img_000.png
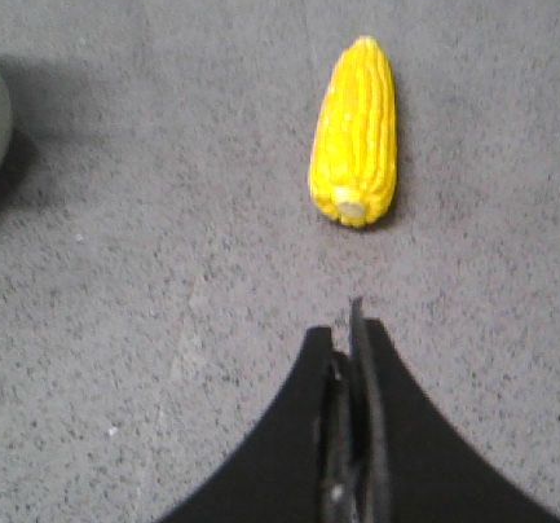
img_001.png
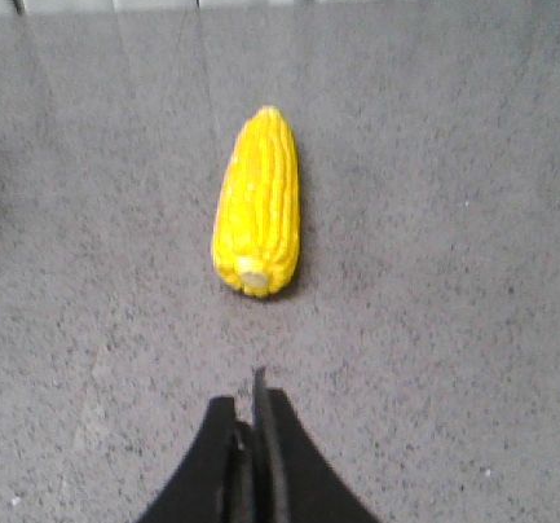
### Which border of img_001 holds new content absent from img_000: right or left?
Right.

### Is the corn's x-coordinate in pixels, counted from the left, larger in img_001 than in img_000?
No.

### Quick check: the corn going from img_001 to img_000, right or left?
Right.

